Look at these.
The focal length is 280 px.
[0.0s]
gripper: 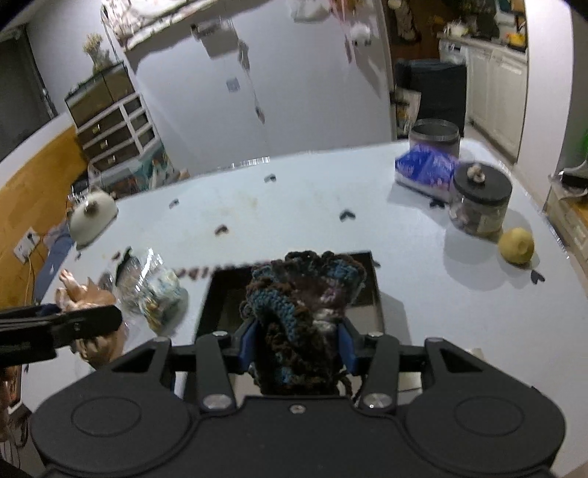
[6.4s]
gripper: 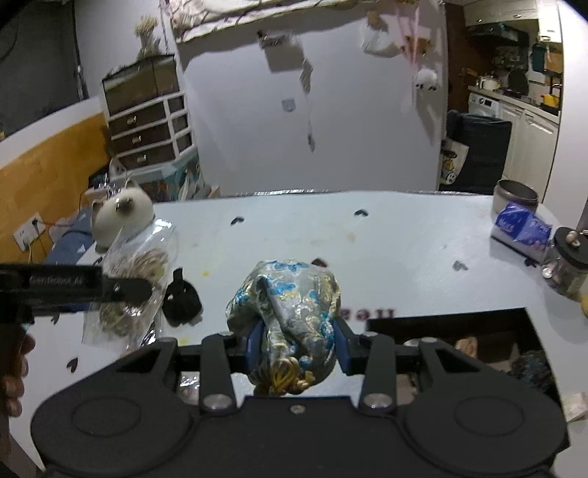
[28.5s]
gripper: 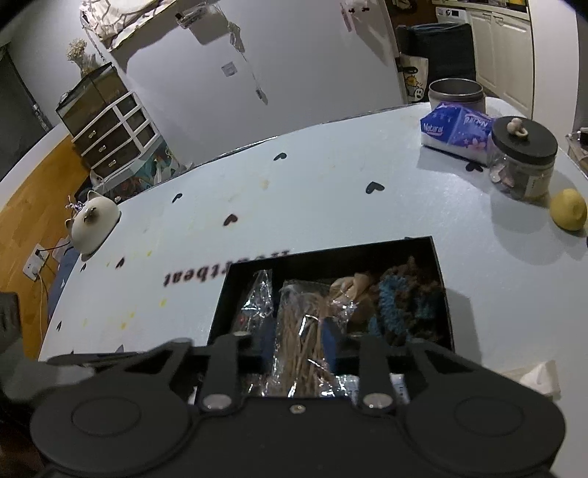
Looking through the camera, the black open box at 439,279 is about 184 mm away.
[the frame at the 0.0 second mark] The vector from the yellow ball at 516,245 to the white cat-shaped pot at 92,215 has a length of 942 mm.
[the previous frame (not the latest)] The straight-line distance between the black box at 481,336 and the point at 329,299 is 240 mm.
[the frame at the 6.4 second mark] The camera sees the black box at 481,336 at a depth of 256 mm.
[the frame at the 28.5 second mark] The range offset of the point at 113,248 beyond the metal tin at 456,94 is 181 mm.
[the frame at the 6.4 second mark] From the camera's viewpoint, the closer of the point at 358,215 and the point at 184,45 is the point at 358,215.
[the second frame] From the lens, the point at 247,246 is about 487 mm away.
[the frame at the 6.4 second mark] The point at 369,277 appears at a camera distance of 396 mm.
